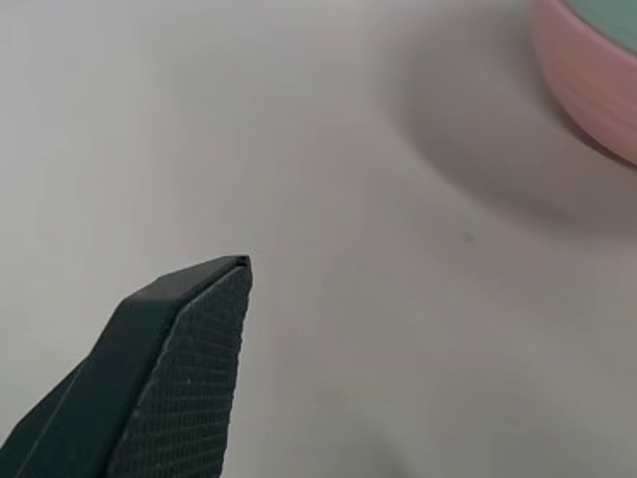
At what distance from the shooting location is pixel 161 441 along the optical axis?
0.070 m

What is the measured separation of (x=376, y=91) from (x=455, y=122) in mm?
32

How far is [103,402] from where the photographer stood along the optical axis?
0.066 metres

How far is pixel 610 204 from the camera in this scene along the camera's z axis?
20.5 cm

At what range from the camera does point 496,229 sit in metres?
0.200

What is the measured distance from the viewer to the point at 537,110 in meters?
0.234

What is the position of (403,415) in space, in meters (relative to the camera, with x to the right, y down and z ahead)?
(0.020, 0.042, 0.160)

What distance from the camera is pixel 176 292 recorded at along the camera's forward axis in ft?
0.268

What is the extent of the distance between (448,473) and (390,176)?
98mm

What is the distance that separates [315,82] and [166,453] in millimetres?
194

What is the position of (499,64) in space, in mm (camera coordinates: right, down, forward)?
(69, -67, 251)

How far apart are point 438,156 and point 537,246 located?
0.047 m

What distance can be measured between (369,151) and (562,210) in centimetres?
6.6

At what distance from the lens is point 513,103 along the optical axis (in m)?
0.237

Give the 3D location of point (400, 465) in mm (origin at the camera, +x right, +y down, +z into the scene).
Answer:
(19, 52, 154)

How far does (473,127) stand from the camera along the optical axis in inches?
9.05

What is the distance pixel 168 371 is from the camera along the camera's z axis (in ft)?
0.237
